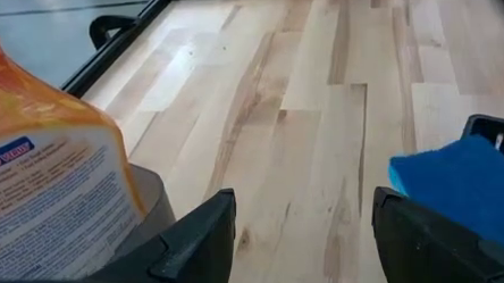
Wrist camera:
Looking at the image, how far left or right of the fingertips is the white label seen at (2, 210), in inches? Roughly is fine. 5 in left.
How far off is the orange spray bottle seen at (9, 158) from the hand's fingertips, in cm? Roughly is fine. About 13 cm.
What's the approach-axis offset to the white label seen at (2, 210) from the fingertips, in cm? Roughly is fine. About 4 cm.
